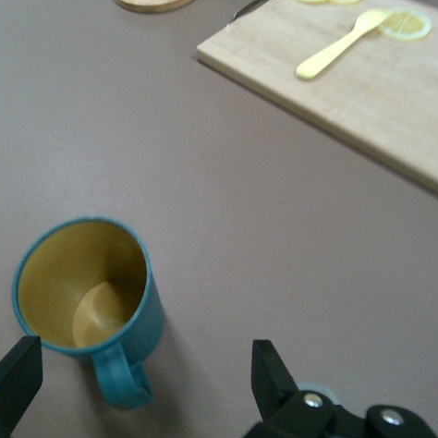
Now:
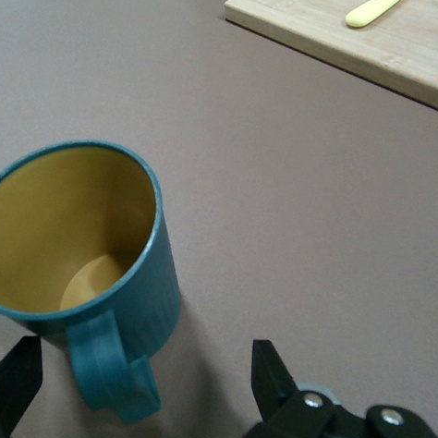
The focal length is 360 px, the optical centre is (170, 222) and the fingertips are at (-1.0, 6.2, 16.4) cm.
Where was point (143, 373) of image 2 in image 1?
[140, 376]
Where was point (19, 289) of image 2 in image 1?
[49, 321]
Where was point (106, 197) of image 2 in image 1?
[105, 245]
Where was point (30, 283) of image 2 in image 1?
[52, 314]
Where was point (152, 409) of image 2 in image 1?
[146, 400]
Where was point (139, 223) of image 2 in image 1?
[129, 255]
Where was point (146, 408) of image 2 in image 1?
[142, 400]
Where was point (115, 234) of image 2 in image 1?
[111, 265]
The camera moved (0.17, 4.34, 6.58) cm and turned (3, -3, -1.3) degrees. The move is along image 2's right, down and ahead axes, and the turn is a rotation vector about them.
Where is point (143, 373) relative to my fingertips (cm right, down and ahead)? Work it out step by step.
Match in image 1: (140, 376)
Lens distortion: small
Corrected for the turn = (140, 376) rotated by (-3, 3, 1.3) degrees = (155, 398)
Disparity in y = 398 - 373 = 25 px
Pixels from centre = 398 - 222 = 176 px
Depth = (focal length * move down - pixels from centre * move ahead) / disparity = (360 * 4.34 - 176 * 6.58) / 25 = (1562.4 - 1158.08) / 25 = 404.32 / 25 = 16.2 cm
Right of the camera = (x - centre x) * depth / focal length = (143 - 170) * 16.2 / 360 = -1.2 cm
Down from the camera = (y - centre y) * depth / focal length = (373 - 222) * 16.2 / 360 = 6.8 cm
From the fingertips = (right, down, depth) - fingertips = (-1.2, 6.8, 16.2) - (-1.0, 6.2, 16.4) = (-0.2, 0.6, -0.2) cm
Would the fingertips close on that exact spot? yes
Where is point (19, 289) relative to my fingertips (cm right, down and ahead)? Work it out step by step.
Match in image 1: (49, 321)
Lens distortion: small
Corrected for the turn = (49, 321) rotated by (-3, 3, 1.3) degrees = (66, 337)
Disparity in y = 337 - 289 = 48 px
Pixels from centre = 337 - 222 = 115 px
Depth = (focal length * move down - pixels from centre * move ahead) / disparity = (360 * 4.34 - 115 * 6.58) / 48 = (1562.4 - 756.7) / 48 = 805.7 / 48 = 16.8 cm
Right of the camera = (x - centre x) * depth / focal length = (19 - 170) * 16.8 / 360 = -7.0 cm
Down from the camera = (y - centre y) * depth / focal length = (289 - 222) * 16.8 / 360 = 3.1 cm
From the fingertips = (right, down, depth) - fingertips = (-7.0, 3.1, 16.8) - (-1.0, 6.2, 16.4) = (-6.0, -3.1, 0.4) cm
Would the fingertips close on that exact spot? no
